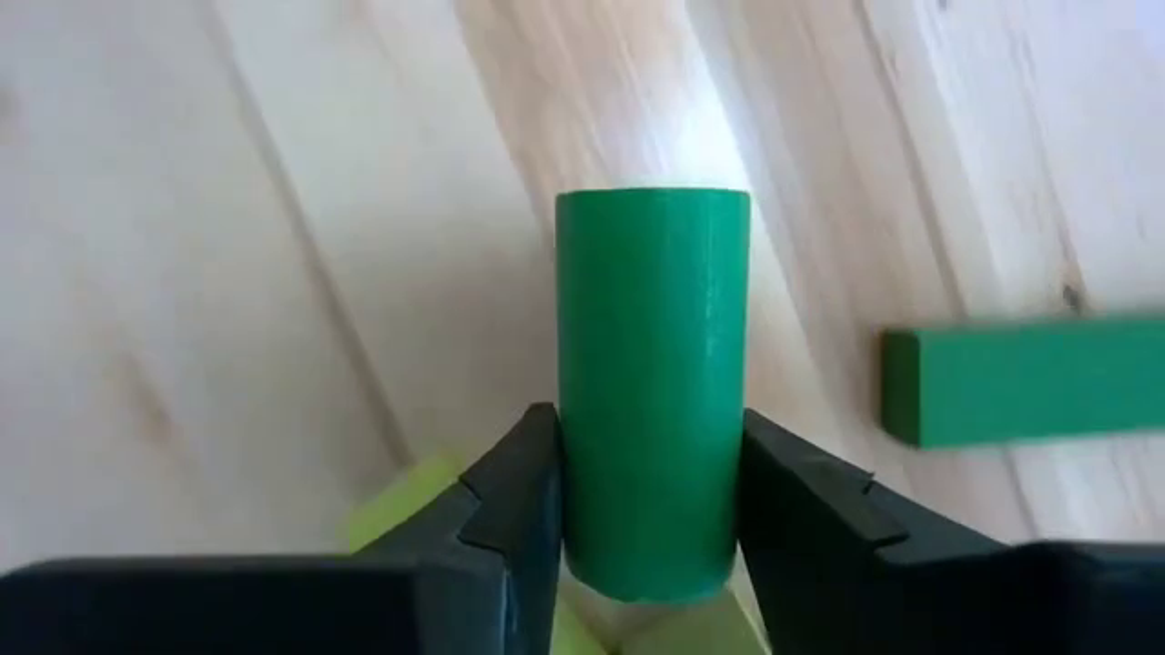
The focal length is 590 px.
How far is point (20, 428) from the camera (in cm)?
12.3
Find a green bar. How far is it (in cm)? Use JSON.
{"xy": [989, 382], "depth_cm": 11.3}
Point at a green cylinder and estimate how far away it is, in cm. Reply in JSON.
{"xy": [652, 242], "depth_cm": 8.0}
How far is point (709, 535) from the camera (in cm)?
8.8
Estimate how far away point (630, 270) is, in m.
0.081
